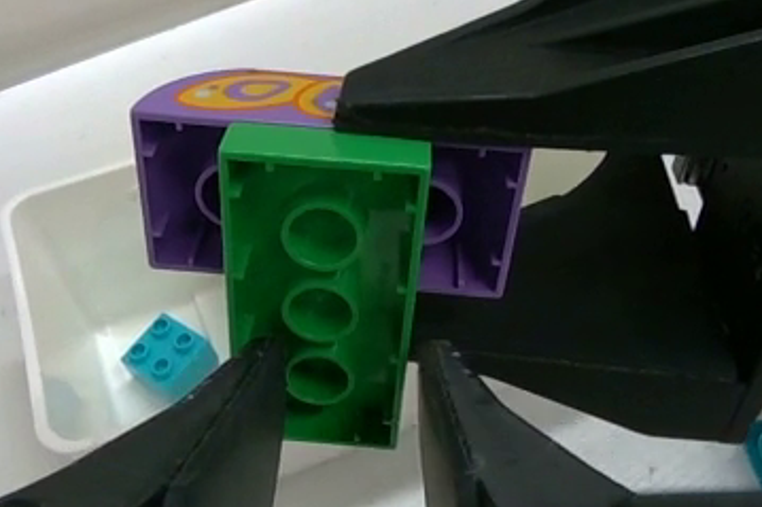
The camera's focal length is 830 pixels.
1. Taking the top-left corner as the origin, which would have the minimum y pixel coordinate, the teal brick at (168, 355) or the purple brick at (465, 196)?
the purple brick
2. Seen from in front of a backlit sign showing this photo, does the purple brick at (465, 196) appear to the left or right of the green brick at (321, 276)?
right
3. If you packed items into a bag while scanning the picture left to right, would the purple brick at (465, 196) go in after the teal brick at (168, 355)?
yes
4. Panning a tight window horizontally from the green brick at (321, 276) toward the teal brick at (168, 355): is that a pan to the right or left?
left
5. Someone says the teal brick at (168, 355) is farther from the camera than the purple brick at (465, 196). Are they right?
yes
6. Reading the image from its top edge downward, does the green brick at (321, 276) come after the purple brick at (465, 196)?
yes
